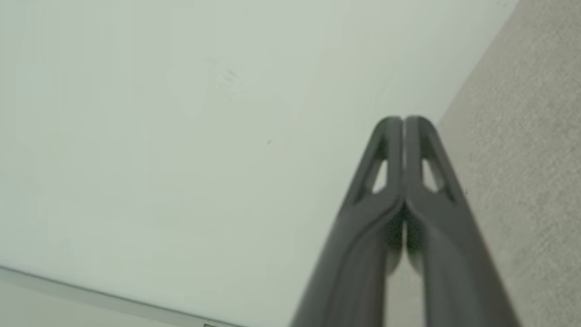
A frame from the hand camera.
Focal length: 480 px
- How long would a straight line from point (128, 199) to point (289, 242) be in cm? A rough figure will do. Leave out the unit.
= 32
- Is point (419, 35) or is point (289, 242) the farther one from the camera?
= point (289, 242)
- Estimate depth: point (263, 120). Answer in cm. A rough figure will do. Leave out the unit.
= 81
- Looking at this photo, is point (140, 315) farther from the camera than point (128, 199)? (yes/no)
= Yes
- How far does point (419, 35) sit from point (128, 226) in cm? A rough figure will do. Leave out the unit.
= 73
- How far from the camera would you say point (221, 267) is in cm? A rough figure will do. Leave out the unit.
= 112
- Tell me the distance from the viewpoint to point (128, 226). Answer in cm. A rough figure will do. Leave out the unit.
= 108
- In the actual world, point (263, 120) is how far from point (140, 315) in cm? A rough figure will do. Leave out the unit.
= 69
